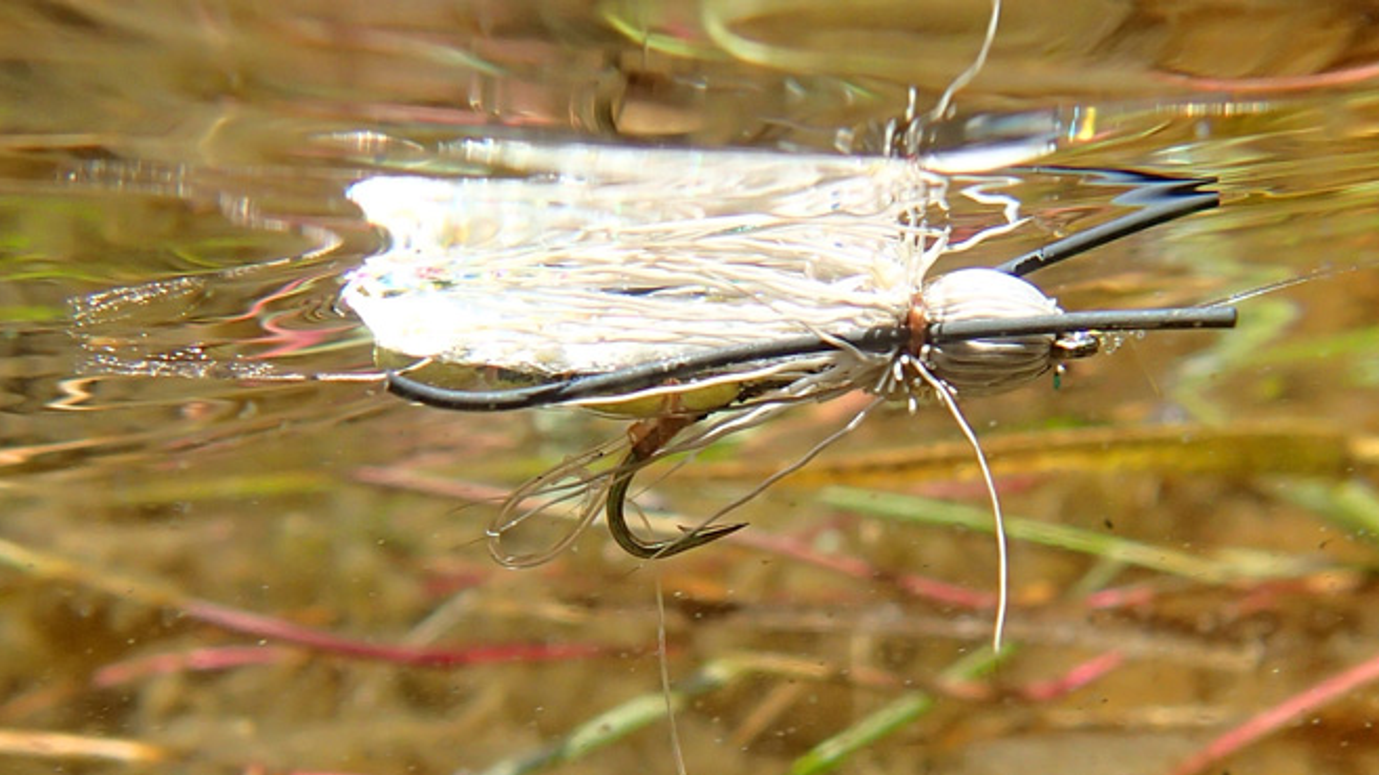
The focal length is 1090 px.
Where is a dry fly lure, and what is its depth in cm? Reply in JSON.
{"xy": [716, 292], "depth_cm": 5.4}
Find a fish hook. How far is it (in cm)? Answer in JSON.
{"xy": [622, 486], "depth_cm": 5.7}
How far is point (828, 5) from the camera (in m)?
0.049
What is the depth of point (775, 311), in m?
0.051
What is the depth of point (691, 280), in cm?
5.4
